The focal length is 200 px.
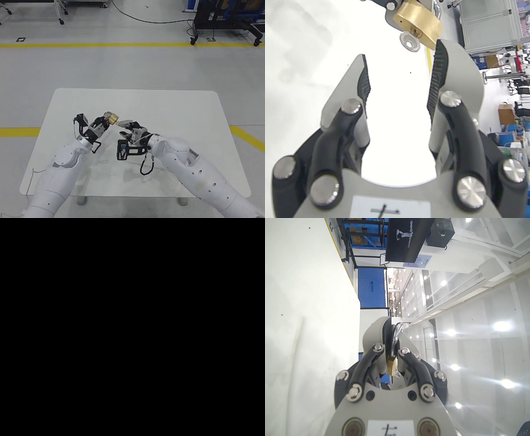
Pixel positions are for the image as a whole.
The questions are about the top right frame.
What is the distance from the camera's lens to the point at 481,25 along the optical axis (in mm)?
2710

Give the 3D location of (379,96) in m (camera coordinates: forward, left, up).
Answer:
(0.350, 0.029, 0.023)

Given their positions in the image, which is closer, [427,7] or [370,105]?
[427,7]

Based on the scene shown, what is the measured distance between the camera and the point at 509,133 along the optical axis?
4051 millimetres

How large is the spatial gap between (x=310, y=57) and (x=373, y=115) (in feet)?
0.471

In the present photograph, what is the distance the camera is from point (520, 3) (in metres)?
2.572

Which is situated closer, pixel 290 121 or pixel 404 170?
pixel 290 121

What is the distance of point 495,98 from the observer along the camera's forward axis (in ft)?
16.190

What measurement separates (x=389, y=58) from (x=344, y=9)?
12.9 centimetres

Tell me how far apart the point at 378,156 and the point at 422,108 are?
0.169 metres

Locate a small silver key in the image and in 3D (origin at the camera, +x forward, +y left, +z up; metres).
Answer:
(409, 41), at (0.186, -0.014, 0.067)

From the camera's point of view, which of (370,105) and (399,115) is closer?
(370,105)

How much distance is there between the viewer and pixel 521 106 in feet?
19.391

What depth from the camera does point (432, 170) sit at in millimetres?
498

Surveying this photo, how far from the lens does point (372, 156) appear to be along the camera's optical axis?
1.113 feet

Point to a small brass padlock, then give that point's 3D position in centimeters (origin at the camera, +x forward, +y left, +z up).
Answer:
(420, 22), at (16.4, -2.2, 7.7)

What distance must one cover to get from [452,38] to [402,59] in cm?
262.6

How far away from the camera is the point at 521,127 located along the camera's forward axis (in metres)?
5.065

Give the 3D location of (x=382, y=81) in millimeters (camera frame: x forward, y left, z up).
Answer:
(359, 24, 52)
